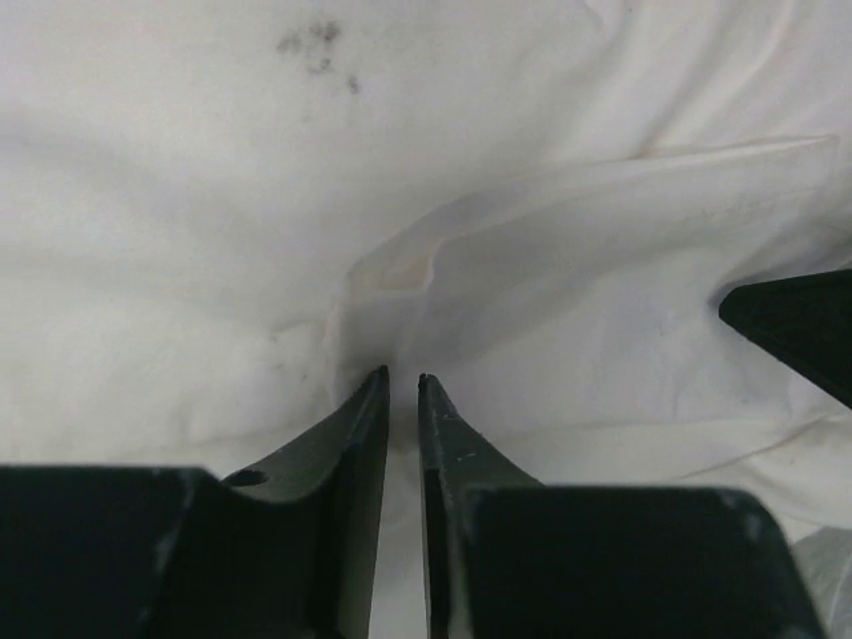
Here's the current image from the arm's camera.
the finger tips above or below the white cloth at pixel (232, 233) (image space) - below
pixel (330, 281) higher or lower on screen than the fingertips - higher
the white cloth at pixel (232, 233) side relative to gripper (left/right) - left
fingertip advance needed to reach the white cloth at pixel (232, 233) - 2.9 centimetres
